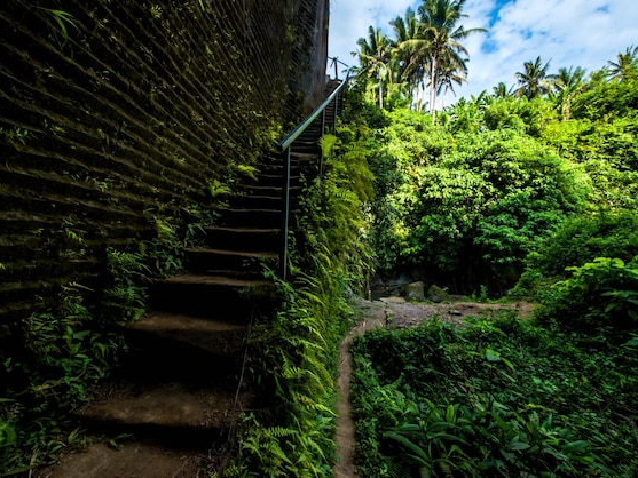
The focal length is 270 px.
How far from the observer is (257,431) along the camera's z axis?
143 centimetres

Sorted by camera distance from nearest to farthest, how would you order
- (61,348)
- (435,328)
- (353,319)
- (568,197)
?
1. (61,348)
2. (435,328)
3. (353,319)
4. (568,197)

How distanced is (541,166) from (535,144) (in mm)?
1765

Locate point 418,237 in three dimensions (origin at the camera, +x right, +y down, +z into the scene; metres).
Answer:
(4.58, -0.07, 12.22)

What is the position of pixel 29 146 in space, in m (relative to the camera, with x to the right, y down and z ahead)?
(-1.63, -0.52, 1.58)

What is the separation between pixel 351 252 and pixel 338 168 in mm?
1177

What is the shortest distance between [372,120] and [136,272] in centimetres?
1311

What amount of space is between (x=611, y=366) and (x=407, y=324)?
257cm

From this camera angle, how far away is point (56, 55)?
66.9 inches

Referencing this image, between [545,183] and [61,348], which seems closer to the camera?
[61,348]

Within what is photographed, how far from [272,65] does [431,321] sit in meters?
5.96

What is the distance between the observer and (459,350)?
355cm

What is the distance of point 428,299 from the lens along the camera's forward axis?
11.3 metres

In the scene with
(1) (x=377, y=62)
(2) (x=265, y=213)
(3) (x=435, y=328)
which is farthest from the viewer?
(1) (x=377, y=62)

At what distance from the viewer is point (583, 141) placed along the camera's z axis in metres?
11.9

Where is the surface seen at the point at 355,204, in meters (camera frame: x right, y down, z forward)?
(0.47, -0.44, 3.41)

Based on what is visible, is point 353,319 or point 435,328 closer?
point 435,328

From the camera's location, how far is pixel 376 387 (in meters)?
2.97

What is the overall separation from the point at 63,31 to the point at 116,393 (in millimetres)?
2201

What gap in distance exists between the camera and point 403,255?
40.8ft

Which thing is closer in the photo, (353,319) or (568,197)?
(353,319)

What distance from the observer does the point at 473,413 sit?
7.32 ft

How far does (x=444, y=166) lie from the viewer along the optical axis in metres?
12.1
